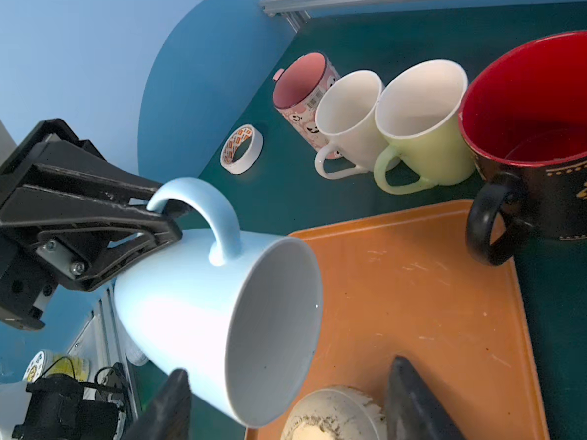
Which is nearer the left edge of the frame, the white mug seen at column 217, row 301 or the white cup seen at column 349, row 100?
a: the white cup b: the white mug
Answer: b
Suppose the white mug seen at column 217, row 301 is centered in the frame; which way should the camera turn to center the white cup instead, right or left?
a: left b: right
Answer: b
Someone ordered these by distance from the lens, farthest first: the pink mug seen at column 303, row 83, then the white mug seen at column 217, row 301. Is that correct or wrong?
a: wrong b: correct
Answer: b
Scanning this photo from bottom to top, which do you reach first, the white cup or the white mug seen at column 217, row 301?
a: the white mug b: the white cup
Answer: a
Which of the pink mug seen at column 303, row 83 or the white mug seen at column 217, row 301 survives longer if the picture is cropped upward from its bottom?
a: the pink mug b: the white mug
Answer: a
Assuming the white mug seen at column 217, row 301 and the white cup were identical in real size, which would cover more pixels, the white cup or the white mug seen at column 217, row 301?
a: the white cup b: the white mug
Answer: b
